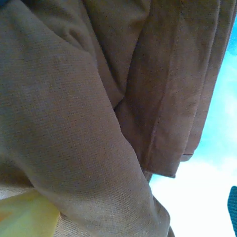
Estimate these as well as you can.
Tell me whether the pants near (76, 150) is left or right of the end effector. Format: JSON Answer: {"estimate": "left"}
